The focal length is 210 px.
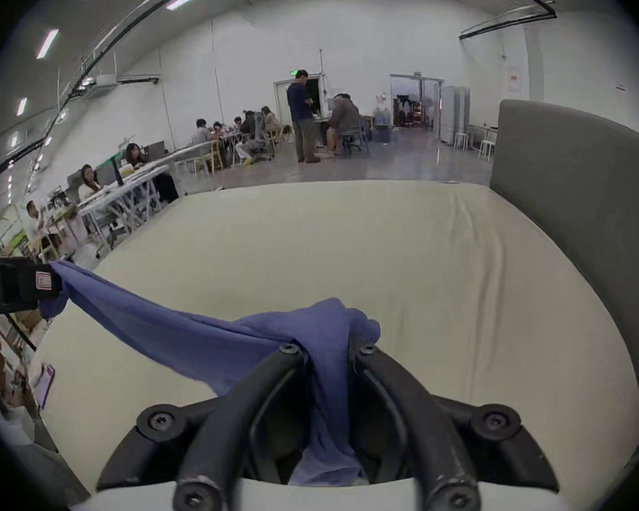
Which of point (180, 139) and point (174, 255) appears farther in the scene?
point (180, 139)

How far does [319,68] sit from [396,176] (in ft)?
16.058

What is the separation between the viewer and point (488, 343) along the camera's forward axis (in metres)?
0.293

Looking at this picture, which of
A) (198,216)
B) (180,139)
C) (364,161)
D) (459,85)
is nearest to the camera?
(198,216)

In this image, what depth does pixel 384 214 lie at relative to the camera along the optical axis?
0.727m

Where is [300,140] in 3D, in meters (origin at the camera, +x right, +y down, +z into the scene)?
(-0.355, -2.023, 3.405)

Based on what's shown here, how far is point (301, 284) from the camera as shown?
19.39 inches

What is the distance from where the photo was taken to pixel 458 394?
0.242 m

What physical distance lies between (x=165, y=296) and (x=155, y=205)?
1.479 m

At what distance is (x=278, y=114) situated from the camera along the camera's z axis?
18.550 ft

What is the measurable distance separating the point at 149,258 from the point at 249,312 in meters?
0.561

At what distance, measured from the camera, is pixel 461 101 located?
3.809m

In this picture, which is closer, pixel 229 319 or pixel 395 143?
pixel 229 319

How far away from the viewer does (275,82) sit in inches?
196.78

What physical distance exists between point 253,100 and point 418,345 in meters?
7.489

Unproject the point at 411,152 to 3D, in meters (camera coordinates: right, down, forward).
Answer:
(2.016, -2.238, 4.036)

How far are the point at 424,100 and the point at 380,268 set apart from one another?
7525 mm

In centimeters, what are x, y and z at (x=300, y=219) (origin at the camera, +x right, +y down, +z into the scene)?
(-6.9, -13.1, 76.0)

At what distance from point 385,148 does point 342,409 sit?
17.033 ft

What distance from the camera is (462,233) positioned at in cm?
58.1

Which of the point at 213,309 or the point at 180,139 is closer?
the point at 213,309

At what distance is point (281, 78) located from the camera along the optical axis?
4.917 m

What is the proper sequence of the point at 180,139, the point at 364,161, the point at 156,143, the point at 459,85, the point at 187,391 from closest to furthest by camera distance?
the point at 187,391 → the point at 156,143 → the point at 364,161 → the point at 459,85 → the point at 180,139
